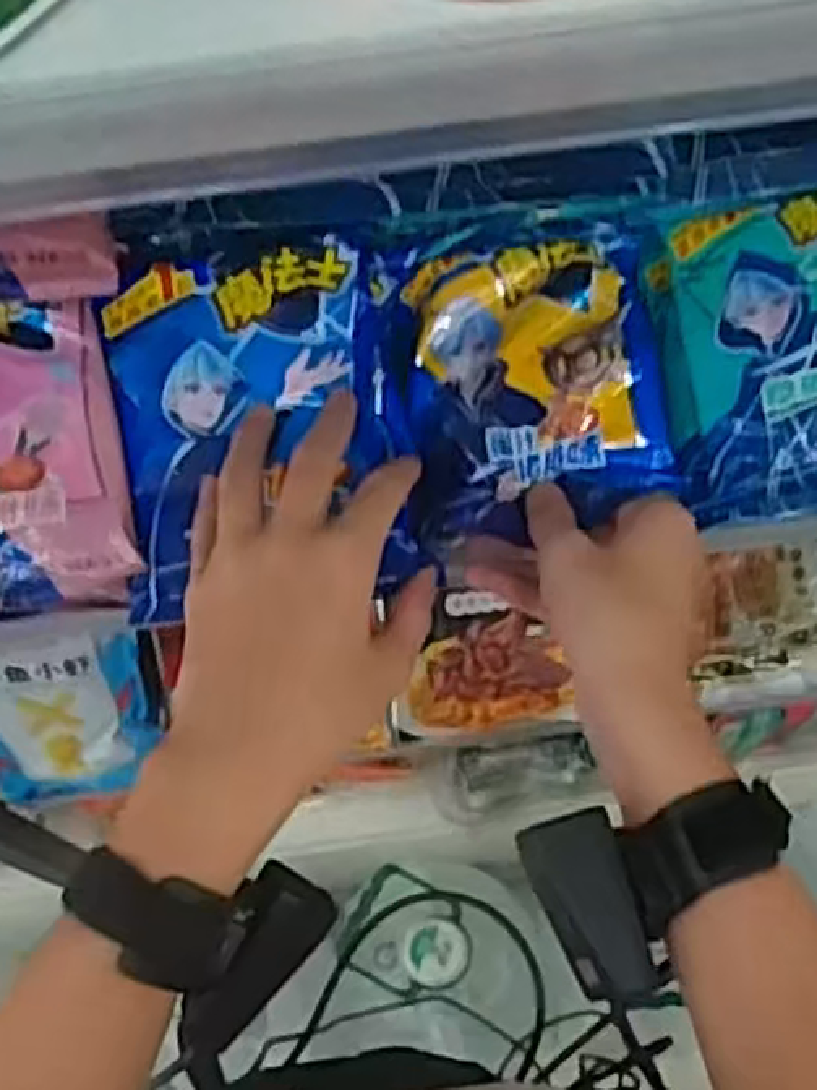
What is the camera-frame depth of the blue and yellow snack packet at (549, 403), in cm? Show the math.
Opposite edges: (462, 232), (524, 544)
Actual size parallel to the image plane ≈ 15.1 cm
Size in the image = √((524 − 462)² + (544 − 232)²) = 318 px
Focal length ≈ 1210 px
Distance from the camera = focal length × actual size / size in the image = 1210 × 15.1 / 318 = 57.5 cm
